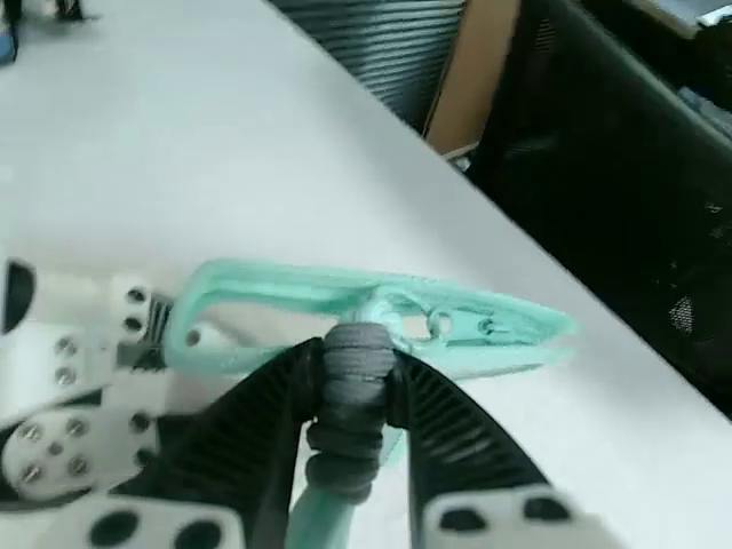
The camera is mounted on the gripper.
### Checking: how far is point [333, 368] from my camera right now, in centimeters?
13.3 centimeters

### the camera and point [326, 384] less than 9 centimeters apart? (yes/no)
no

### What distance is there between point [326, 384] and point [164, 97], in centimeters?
40.2 centimeters

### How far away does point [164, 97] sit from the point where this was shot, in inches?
17.6 inches

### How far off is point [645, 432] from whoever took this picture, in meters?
0.411 meters

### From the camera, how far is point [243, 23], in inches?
21.6 inches

